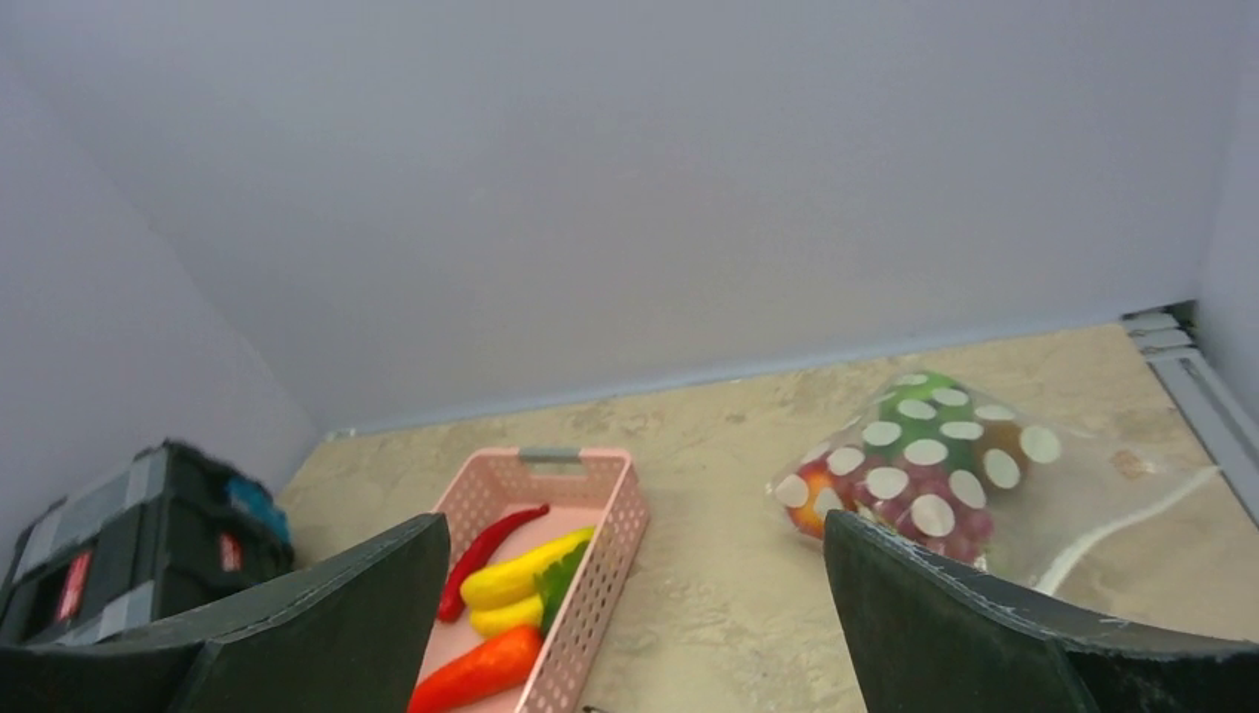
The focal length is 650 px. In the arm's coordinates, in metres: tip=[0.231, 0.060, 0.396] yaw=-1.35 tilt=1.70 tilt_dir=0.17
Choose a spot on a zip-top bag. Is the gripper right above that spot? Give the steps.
Zip-top bag: at (921, 473)
Spot straight below the gripper: below the picture
Error right in the picture ≈ 0.123 m
Error up in the picture ≈ 0.237 m
Picture right, in the arm's axes = (cos(yaw), sin(yaw)) = (cos(-1.35), sin(-1.35)) = (0.219, -0.976)
Picture up, in the arm's axes = (-sin(yaw), cos(yaw)) = (0.976, 0.219)
Move = error right × picture right + error up × picture up = 0.123 × (0.219, -0.976) + 0.237 × (0.976, 0.219) = (0.258, -0.068) m
New position = tip + move = (0.231, 0.060) + (0.258, -0.068) = (0.489, -0.008) m
Length of the move = √(0.258² + (-0.068)²) = 0.267 m
Lined up (within 0.02 m)? 0.267 ≥ 0.02, so no
